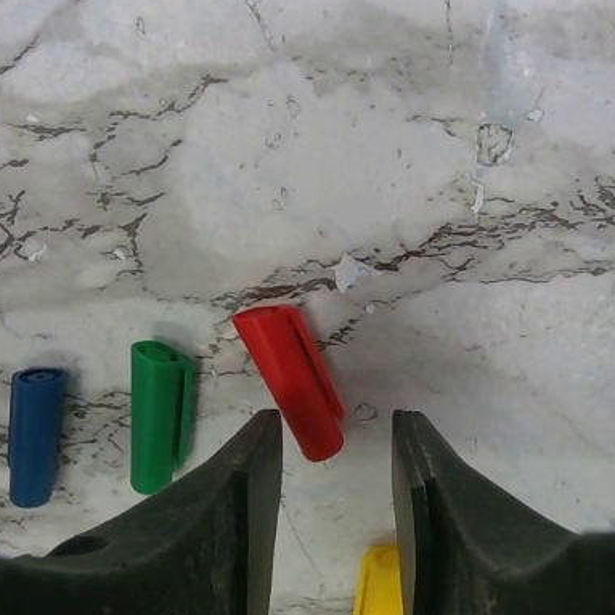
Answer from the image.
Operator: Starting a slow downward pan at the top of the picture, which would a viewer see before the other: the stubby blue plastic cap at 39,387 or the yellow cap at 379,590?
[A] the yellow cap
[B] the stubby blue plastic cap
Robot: [B] the stubby blue plastic cap
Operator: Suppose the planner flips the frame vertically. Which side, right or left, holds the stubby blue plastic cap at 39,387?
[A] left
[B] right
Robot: [A] left
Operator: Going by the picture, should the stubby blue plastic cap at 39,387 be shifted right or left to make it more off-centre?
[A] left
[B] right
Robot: [A] left
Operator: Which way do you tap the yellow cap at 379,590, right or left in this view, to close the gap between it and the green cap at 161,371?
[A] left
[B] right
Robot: [A] left
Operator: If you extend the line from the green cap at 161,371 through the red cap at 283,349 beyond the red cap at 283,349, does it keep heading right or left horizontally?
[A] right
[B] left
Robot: [A] right
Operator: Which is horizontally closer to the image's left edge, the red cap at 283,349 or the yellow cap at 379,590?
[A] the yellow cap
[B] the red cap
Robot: [B] the red cap
